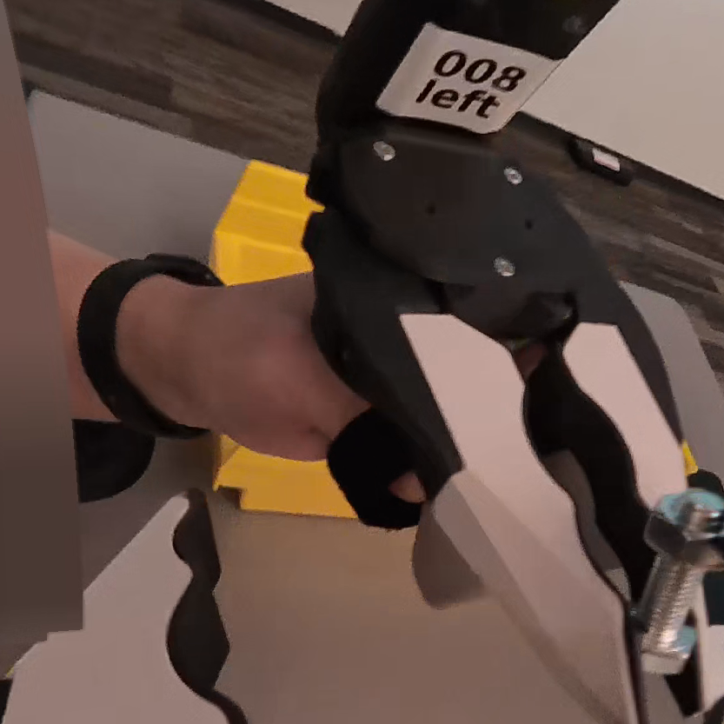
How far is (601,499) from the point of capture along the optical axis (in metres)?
0.16

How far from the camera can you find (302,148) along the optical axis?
229.9cm

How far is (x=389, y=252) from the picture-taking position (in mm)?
172

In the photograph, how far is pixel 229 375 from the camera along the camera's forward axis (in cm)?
22.4

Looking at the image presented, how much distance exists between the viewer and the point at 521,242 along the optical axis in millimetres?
192

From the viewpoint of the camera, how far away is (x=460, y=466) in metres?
0.14

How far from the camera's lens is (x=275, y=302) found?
0.726 ft

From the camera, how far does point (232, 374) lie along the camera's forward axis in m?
0.22
